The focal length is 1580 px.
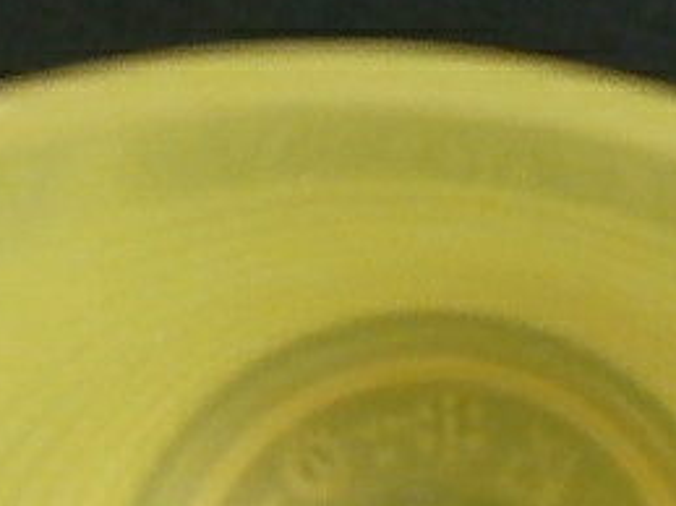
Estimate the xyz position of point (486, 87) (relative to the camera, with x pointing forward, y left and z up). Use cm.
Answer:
(4.9, -0.5, 0.5)

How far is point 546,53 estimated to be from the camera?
13.1cm

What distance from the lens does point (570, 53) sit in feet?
0.430

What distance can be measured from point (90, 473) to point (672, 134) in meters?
0.075

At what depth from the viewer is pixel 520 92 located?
49mm

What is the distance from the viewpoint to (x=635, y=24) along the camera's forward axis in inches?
5.14

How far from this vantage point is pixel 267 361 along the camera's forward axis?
129mm

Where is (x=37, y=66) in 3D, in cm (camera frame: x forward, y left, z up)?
(13.6, 2.5, 1.6)

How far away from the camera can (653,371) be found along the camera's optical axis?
11.7 centimetres

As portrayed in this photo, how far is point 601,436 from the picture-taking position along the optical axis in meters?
0.129

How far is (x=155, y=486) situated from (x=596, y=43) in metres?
0.051

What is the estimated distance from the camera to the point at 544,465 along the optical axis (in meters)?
0.130

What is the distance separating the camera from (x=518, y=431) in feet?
0.427

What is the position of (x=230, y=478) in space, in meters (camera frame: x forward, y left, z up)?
(0.132, 0.009, -0.019)
